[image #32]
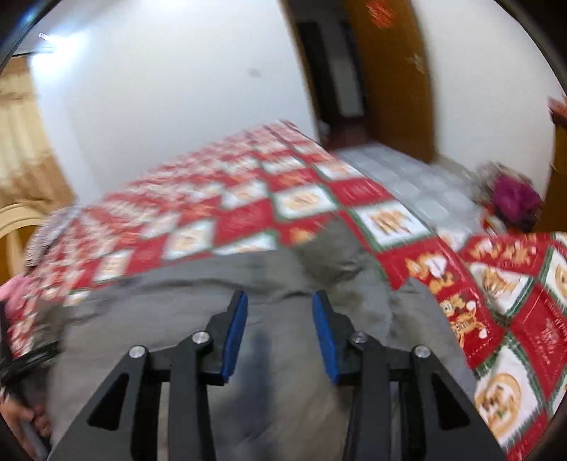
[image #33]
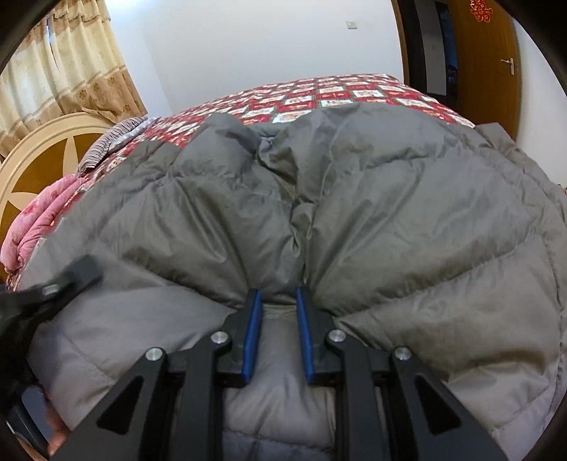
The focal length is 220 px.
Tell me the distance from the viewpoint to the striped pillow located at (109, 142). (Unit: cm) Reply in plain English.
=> From where the picture was taken, the striped pillow located at (109, 142) is about 96.8 cm away.
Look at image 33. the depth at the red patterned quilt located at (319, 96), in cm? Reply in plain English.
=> Looking through the camera, the red patterned quilt located at (319, 96) is about 48.7 cm away.
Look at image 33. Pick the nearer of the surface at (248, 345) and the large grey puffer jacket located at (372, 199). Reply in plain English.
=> Comparing the surface at (248, 345) and the large grey puffer jacket located at (372, 199), the smaller distance from the camera belongs to the surface at (248, 345).
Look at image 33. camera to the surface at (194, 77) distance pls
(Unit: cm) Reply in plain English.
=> From the look of it, the surface at (194, 77) is 161.0 cm from the camera.
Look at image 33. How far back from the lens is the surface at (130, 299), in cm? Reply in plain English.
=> The surface at (130, 299) sits 10.1 cm from the camera.
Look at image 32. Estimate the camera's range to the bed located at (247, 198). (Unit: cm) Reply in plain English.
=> The bed located at (247, 198) appears at a camera distance of 38.8 cm.
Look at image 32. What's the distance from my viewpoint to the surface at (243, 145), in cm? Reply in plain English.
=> The depth of the surface at (243, 145) is 75.7 cm.
